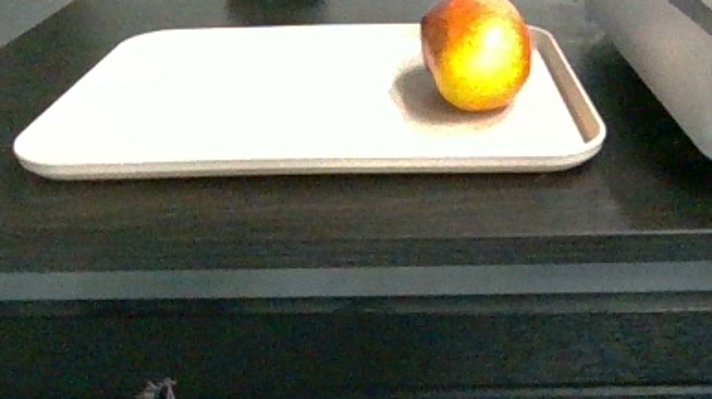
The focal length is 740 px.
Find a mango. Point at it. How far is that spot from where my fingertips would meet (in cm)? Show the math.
Where the fingertips would meet: pixel (472, 394), depth ≈ 10.0 cm
Mango: pixel (477, 50), depth ≈ 40.7 cm
Ahead = object depth - fingertip depth = 40.7 - 10.0 = 30.7 cm
Right of the fingertips ≈ 2.9 cm
Down from the fingertips ≈ -12.0 cm
Total distance = sqrt(ahead^2 + right^2 + down^2) = sqrt(30.7^2 + 2.9^2 + (-12.0)^2) = 33.1 cm
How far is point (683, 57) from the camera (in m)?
0.363
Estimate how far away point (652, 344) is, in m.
0.348
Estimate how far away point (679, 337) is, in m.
0.347
